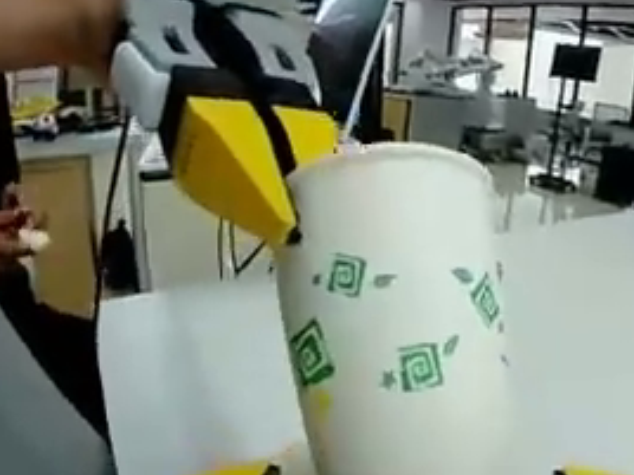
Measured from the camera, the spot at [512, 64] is 511 centimetres away.
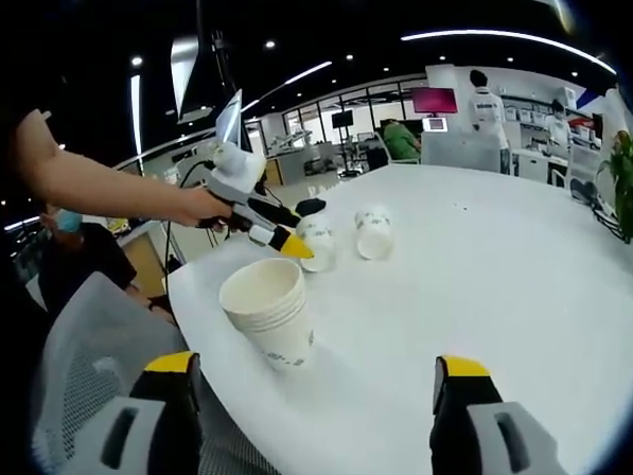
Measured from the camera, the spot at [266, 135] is 521 centimetres away.
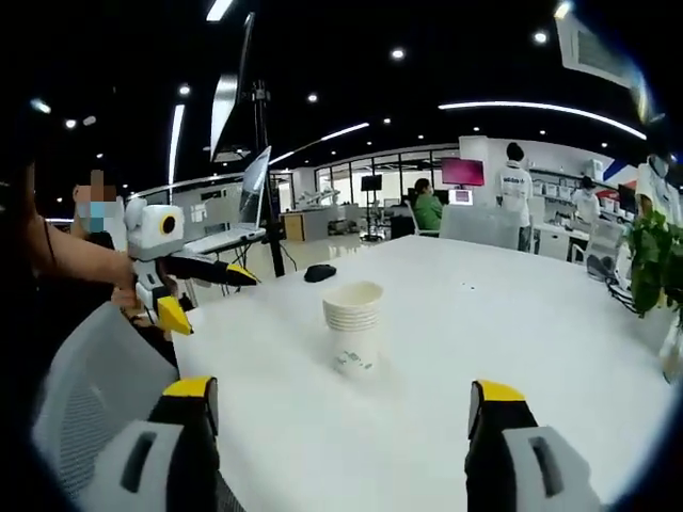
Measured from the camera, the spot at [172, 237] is 23 centimetres away.
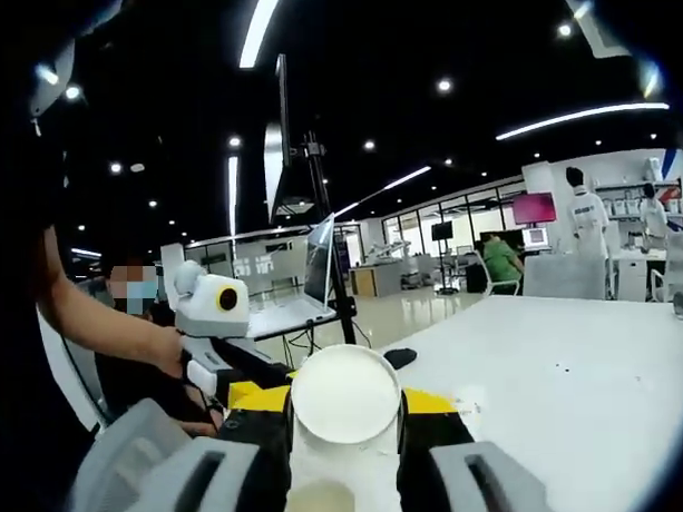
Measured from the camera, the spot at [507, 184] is 420 centimetres away.
